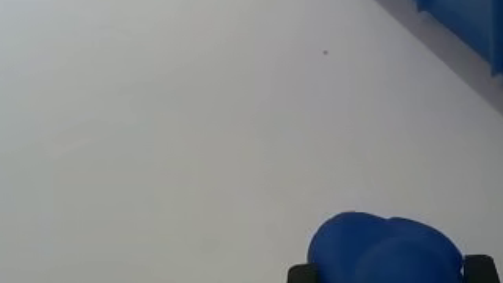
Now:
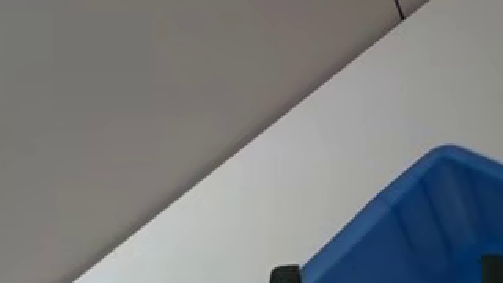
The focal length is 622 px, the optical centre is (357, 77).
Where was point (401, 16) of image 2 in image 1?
out of view
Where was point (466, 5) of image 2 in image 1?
out of view
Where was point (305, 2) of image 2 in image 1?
out of view
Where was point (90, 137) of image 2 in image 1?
out of view
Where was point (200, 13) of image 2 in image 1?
out of view
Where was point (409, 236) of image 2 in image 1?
out of view
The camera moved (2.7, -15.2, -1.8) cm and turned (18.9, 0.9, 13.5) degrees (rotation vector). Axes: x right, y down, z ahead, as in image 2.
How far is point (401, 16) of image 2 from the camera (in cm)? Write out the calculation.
Match in image 1: out of view, so can't triangulate
Depth ≈ 65.2 cm
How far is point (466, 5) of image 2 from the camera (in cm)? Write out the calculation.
Match in image 1: out of view, so can't triangulate
Depth ≈ 62.3 cm
